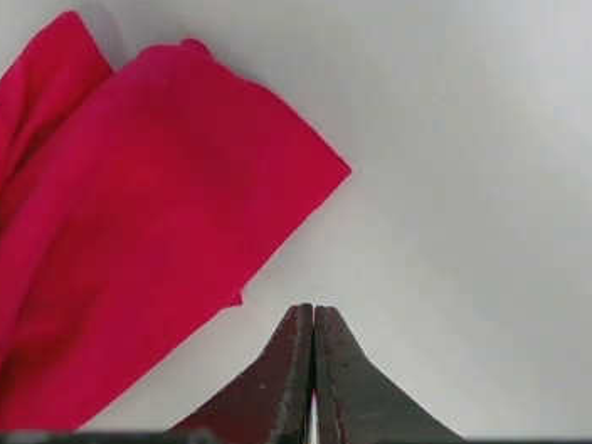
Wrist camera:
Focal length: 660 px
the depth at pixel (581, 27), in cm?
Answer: 23.2 centimetres.
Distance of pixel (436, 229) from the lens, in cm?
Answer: 24.6 centimetres.
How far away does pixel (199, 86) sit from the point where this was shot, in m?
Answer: 0.234 metres.
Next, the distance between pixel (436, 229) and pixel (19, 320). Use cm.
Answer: 15.9 centimetres.
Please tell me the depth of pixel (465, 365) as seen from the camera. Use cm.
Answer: 25.7 centimetres.
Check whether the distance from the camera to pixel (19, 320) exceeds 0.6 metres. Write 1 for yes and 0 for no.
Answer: 0
